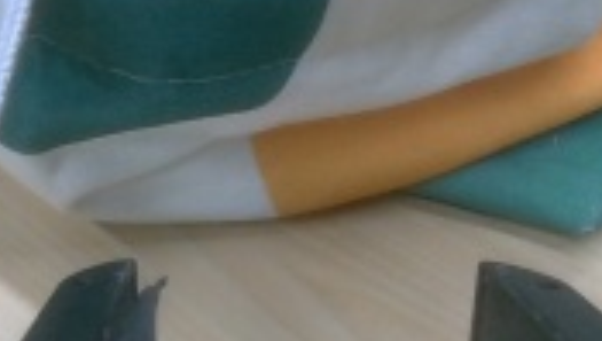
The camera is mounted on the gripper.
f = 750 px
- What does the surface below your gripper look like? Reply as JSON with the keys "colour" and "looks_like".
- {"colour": "light beige", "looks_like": "wood"}
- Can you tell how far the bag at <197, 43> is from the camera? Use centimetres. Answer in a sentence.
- The camera is 13.9 cm from the bag at <197, 43>.
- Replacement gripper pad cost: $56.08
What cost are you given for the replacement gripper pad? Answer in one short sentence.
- The replacement gripper pad costs $56.08.
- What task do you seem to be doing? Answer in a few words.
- Possibly reaching for a fabric item
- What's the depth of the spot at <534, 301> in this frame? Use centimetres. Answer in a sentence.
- It's 9.1 cm away.
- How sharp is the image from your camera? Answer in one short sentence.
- The image is rather soft and blurry, with little fine detail.
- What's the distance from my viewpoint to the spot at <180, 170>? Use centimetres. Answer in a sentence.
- The spot at <180, 170> sits about 18.2 cm away.
